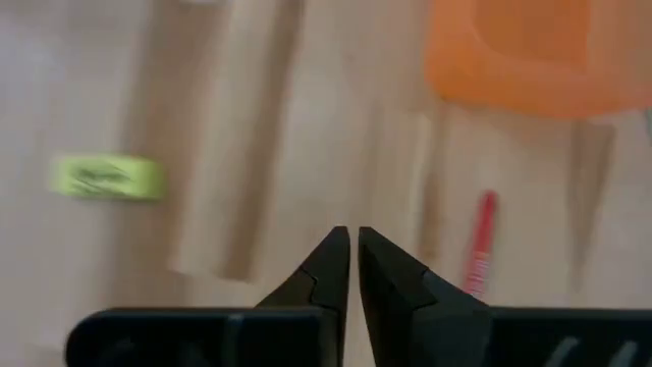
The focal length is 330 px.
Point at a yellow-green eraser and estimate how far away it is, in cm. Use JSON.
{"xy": [107, 175], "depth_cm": 17.8}
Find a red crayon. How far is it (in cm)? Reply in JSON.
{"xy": [479, 245], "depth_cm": 19.8}
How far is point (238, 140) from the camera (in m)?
0.187
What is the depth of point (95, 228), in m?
0.176
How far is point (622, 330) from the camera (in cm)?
3.6
